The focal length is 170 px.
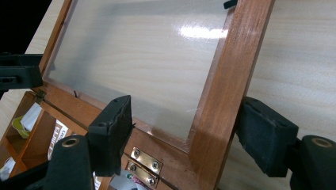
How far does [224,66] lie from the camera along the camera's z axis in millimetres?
84

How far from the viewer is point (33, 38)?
421 mm

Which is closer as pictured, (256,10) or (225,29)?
(256,10)

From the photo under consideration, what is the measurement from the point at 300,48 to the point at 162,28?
0.140 m

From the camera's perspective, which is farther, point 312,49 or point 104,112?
point 312,49

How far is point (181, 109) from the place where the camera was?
16.2cm

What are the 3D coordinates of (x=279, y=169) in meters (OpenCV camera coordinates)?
(0.044, 0.029, 0.067)

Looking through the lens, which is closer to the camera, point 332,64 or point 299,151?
point 299,151

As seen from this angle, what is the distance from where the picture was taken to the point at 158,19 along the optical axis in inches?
8.54

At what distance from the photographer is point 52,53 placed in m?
0.234

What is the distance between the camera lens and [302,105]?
0.118 metres

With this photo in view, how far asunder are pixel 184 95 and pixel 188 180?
8.6 centimetres

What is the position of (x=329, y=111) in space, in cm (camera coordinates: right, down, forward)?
(10.4, 1.1, 11.1)

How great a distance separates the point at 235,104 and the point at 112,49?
21.0 centimetres

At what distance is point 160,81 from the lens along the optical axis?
0.606 ft

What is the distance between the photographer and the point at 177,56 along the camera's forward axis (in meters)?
0.184

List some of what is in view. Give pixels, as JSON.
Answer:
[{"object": "clear glossy pane", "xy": [135, 59]}]

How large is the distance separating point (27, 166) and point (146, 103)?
134 mm
